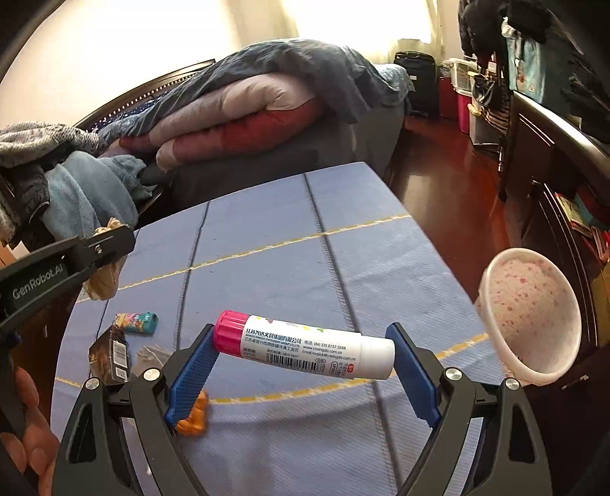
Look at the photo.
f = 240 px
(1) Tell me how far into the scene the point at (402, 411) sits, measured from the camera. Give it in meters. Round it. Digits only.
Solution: 0.12
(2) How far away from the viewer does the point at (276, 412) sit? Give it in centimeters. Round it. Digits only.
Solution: 14
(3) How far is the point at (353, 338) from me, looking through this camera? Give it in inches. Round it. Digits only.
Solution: 4
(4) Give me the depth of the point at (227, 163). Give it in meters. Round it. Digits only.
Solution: 0.50
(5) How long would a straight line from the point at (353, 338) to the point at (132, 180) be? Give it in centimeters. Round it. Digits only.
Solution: 76
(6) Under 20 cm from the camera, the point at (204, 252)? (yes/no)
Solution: No.
